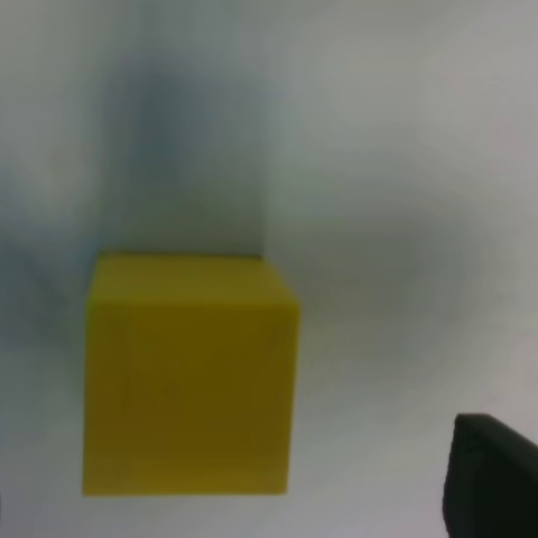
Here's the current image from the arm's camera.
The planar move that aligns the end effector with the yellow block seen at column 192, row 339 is 0.006m to the left and 0.015m up.
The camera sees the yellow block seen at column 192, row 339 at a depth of 0.128m.
